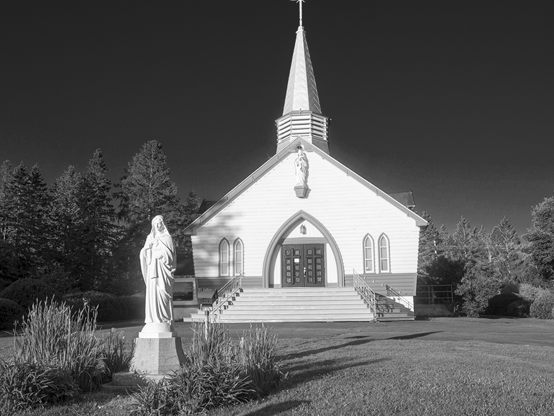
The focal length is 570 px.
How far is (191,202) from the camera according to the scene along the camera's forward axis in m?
55.5

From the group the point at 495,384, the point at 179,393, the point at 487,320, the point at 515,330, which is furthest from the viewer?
the point at 487,320

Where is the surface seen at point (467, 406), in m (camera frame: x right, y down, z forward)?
(2.81, 2.92, 8.42)

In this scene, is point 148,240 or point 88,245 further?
point 88,245

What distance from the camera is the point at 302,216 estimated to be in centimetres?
3096

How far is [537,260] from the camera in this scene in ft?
121

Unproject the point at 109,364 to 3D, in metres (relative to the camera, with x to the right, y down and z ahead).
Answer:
(-3.00, 2.80, 10.18)

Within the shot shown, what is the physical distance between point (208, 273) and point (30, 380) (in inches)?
887

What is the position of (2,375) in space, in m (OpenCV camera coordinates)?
(-4.10, 2.49, 8.44)

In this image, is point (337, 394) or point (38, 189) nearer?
point (337, 394)

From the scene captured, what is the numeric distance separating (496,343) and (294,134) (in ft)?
72.6

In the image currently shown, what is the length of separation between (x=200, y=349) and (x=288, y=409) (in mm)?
1795

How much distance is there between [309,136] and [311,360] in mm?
24640

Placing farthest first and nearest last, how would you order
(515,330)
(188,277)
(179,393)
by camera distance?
(188,277) → (515,330) → (179,393)

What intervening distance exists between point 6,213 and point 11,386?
42009 mm

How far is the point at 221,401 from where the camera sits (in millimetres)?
8358

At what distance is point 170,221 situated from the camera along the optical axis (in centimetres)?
4487

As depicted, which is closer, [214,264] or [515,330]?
[515,330]

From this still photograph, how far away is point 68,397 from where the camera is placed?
29.1 ft

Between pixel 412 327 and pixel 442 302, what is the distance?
17.4 meters

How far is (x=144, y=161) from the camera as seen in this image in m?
48.8

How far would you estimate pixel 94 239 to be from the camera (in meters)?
43.8

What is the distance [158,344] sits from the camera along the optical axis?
9.43m
